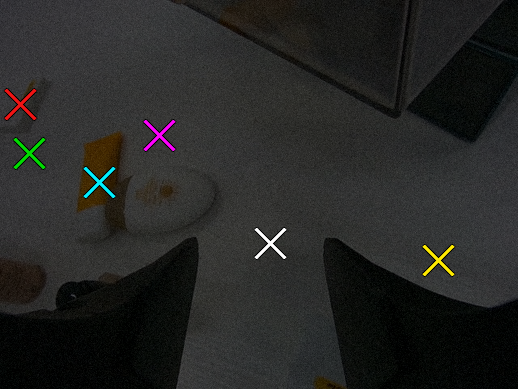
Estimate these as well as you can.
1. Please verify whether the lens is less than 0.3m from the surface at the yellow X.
Yes.
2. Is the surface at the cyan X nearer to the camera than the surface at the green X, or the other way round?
surface at the cyan X
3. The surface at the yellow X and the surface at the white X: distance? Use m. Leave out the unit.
0.117
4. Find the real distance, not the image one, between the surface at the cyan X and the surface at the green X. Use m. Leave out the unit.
0.143
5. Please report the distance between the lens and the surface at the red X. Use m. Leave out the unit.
0.389
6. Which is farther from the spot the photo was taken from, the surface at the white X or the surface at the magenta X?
surface at the magenta X
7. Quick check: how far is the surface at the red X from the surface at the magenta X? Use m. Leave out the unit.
0.211
